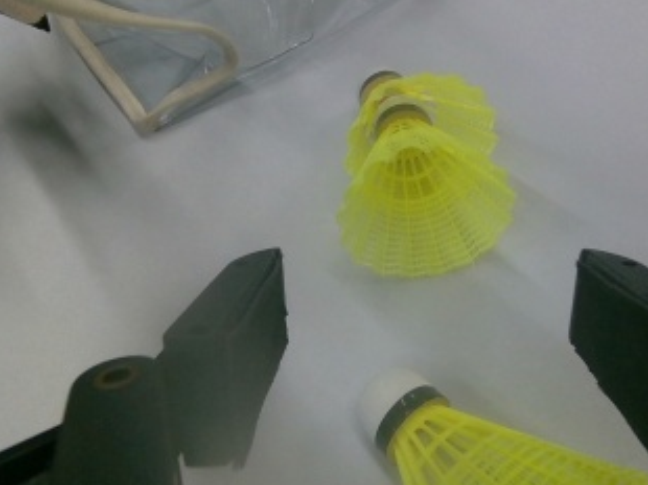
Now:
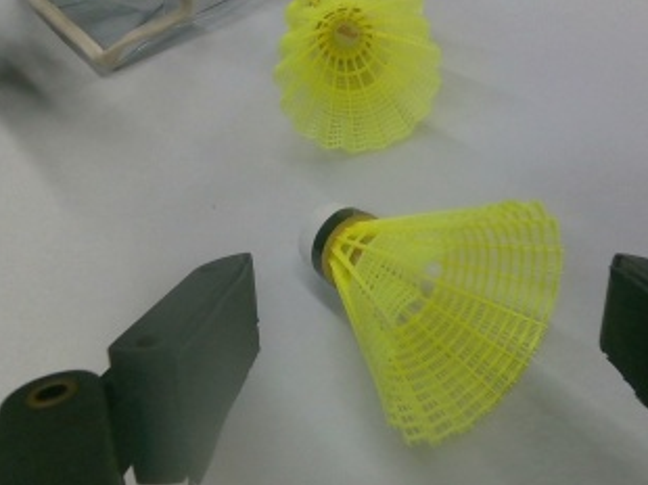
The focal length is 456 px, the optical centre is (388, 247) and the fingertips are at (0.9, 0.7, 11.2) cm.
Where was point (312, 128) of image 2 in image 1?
[369, 253]
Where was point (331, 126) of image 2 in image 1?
[388, 246]
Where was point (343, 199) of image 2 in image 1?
[405, 345]
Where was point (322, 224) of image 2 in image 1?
[391, 408]
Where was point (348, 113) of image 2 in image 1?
[405, 228]
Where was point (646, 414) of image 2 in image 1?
out of view
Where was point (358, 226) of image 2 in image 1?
[437, 410]
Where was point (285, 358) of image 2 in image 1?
out of view
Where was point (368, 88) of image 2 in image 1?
[428, 198]
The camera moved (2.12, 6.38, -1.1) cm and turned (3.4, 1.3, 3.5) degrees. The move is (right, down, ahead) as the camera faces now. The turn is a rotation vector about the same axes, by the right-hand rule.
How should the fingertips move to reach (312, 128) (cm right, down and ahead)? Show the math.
Match in image 1: (369, 253)
Lens distortion: small
With the camera's turn undone = (369, 253) rotated by (-3.4, -1.3, -3.5) degrees = (360, 282)
Shift in y = 282 - 128 = 154 px
Pixels from centre = 282 - 247 = 35 px
Depth = (focal length × move down - pixels from centre × move ahead) / shift = (456 × 6.38 - 35 × (-1.1)) / 154 = (2909.28 - (-38.5)) / 154 = 2947.78 / 154 = 19.1 cm
Right of the camera = (x - centre x) × depth / focal length = (312 - 388) × 19.1 / 456 = -3.2 cm
Down from the camera = (y - centre y) × depth / focal length = (128 - 247) × 19.1 / 456 = -5.0 cm
From the fingertips = (right, down, depth) - fingertips = (-3.2, -5.0, 19.1) - (0.9, 0.7, 11.2) = (-4.1, -5.7, 7.9) cm
Is that point where the fingertips would close? no
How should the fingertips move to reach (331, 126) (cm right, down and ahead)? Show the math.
Match in image 1: (388, 246)
Lens distortion: small
With the camera's turn undone = (388, 246) rotated by (-3.4, -1.3, -3.5) degrees = (378, 273)
Shift in y = 273 - 126 = 147 px
Pixels from centre = 273 - 247 = 26 px
Depth = (focal length × move down - pixels from centre × move ahead) / shift = (456 × 6.38 - 26 × (-1.1)) / 147 = (2909.28 - (-28.6)) / 147 = 2937.88 / 147 = 20.0 cm
Right of the camera = (x - centre x) × depth / focal length = (331 - 388) × 20.0 / 456 = -2.5 cm
Down from the camera = (y - centre y) × depth / focal length = (126 - 247) × 20.0 / 456 = -5.3 cm
From the fingertips = (right, down, depth) - fingertips = (-2.5, -5.3, 20.0) - (0.9, 0.7, 11.2) = (-3.4, -6.0, 8.8) cm
Is that point where the fingertips would close? no
